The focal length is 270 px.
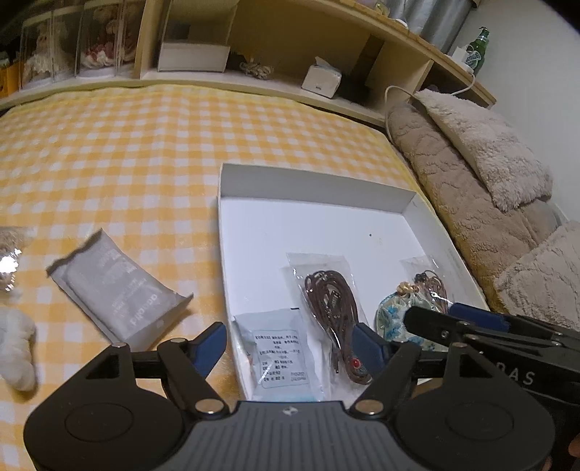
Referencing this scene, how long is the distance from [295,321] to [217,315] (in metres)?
0.072

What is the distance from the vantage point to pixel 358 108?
2.153 feet

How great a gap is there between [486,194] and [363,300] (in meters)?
0.424

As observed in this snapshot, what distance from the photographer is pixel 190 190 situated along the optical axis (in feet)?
1.037

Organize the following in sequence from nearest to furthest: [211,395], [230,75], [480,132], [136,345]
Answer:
1. [211,395]
2. [136,345]
3. [480,132]
4. [230,75]

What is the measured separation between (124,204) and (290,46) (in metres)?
0.713

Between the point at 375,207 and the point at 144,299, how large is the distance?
34.9 centimetres

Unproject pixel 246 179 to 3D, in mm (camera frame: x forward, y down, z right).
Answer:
(314, -103, -52)

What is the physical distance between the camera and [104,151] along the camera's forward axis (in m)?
0.299

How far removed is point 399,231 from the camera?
401mm

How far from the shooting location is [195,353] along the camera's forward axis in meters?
0.101

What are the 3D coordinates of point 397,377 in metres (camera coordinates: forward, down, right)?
(0.073, 0.035, 0.033)

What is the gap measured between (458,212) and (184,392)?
53.8 cm

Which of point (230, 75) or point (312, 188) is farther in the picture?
point (230, 75)

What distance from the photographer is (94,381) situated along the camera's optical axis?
0.060 metres

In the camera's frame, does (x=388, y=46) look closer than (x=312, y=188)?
No

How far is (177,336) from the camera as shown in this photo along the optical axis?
0.703 feet

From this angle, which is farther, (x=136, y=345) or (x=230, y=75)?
(x=230, y=75)

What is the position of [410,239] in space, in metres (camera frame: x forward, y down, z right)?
(0.399, -0.041, 0.192)

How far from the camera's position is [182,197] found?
12.05 inches

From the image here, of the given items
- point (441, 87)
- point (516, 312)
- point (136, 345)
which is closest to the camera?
point (136, 345)

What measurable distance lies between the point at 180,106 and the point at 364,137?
41.5 centimetres

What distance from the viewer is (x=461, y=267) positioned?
0.327 metres
